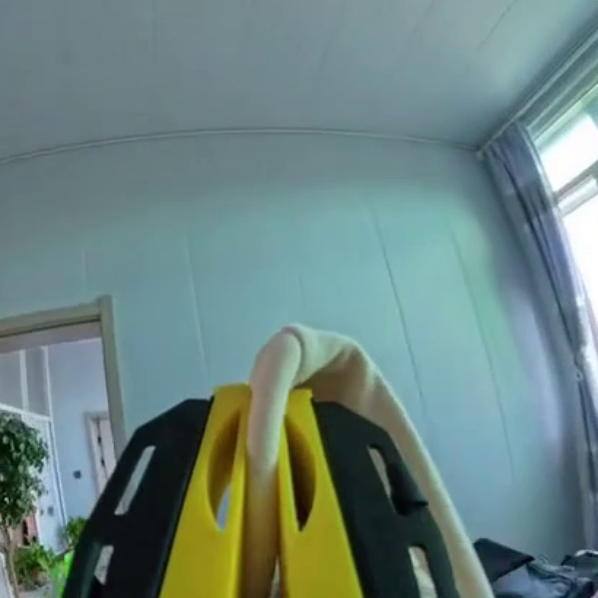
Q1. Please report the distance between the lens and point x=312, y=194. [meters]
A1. 2.57 meters.

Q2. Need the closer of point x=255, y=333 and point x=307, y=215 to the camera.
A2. Point x=255, y=333.

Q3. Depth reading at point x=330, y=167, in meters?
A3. 2.71 meters.

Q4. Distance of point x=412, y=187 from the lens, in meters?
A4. 2.81 meters.

